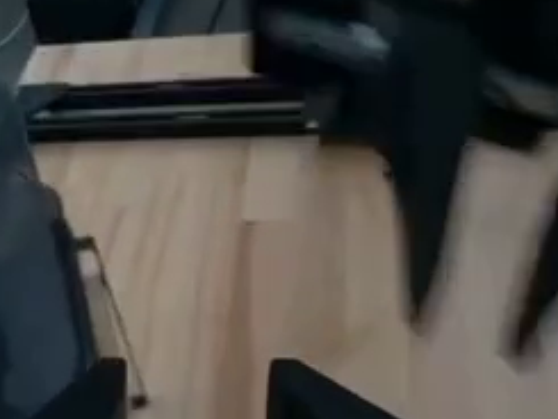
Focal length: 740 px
depth reading for pixel (181, 89): 802 millimetres.
depth to pixel (340, 240): 657 millimetres.
pixel (411, 144) depth (from camera): 224 millimetres.
direct distance pixel (495, 178)–pixel (463, 299): 140 millimetres.
pixel (340, 240) to pixel (411, 144) straight line: 435 millimetres.
pixel (326, 196) vs pixel (463, 299) closest: Pixel (463, 299).
distance from camera to pixel (495, 178): 696 millimetres.
